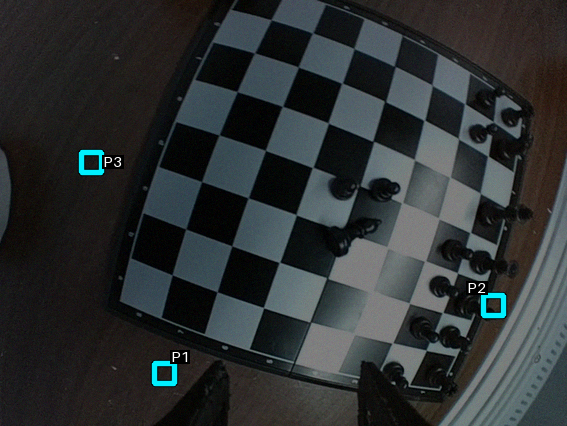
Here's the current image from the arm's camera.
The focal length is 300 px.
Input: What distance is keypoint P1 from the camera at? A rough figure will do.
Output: 20cm
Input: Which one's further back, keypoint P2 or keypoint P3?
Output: Keypoint P2
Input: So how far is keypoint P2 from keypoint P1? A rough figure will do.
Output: 28cm
